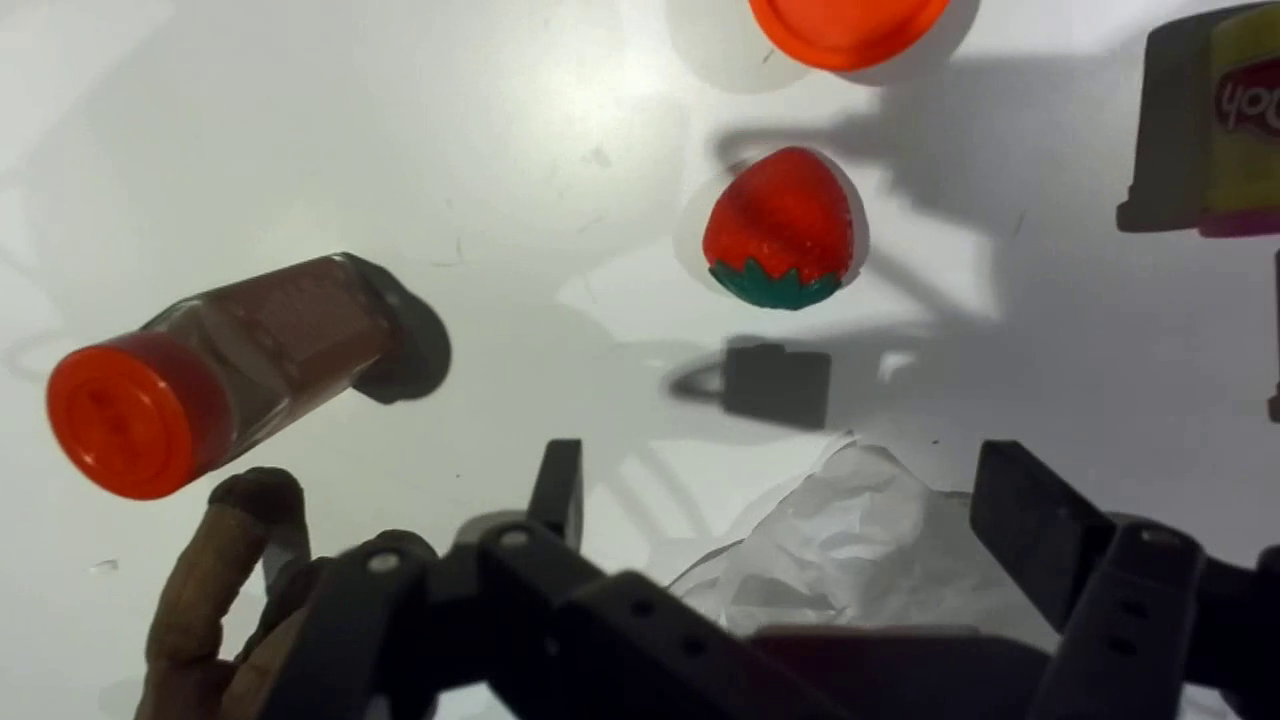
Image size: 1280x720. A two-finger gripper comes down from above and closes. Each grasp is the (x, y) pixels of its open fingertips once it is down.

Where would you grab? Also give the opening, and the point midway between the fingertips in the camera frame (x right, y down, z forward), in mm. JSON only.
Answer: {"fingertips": [[676, 225], [886, 233]], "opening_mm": 67, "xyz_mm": [44, -44, 238]}

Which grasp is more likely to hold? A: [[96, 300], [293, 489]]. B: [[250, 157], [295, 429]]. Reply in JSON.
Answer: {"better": "A", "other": "slips"}

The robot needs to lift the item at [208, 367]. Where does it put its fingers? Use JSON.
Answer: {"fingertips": [[137, 279], [262, 483]]}

